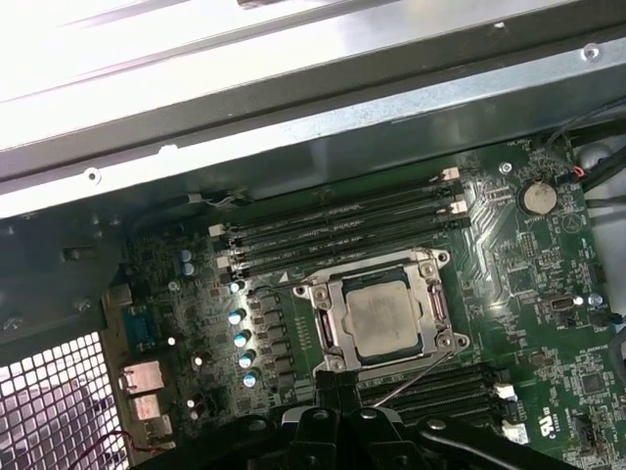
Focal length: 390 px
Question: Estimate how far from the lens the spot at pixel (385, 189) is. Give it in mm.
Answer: ~249 millimeters.

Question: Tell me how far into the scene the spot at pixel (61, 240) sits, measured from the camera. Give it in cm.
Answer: ~16.9 centimeters.

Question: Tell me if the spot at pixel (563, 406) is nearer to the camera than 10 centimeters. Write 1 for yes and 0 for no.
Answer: 0

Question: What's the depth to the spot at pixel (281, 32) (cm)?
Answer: ~28.1 centimeters.

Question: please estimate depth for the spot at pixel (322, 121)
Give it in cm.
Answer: ~10.4 centimeters.

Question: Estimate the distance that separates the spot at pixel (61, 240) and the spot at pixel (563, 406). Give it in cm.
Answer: ~30.2 centimeters.

